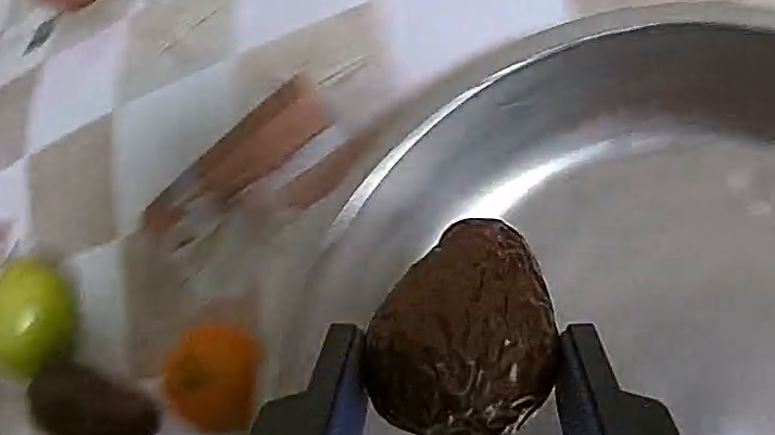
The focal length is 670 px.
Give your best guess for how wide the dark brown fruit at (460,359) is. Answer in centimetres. around 3.9 centimetres
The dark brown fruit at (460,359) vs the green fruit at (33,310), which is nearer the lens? the dark brown fruit
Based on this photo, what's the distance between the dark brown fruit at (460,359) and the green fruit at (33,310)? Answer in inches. around 7.9 inches
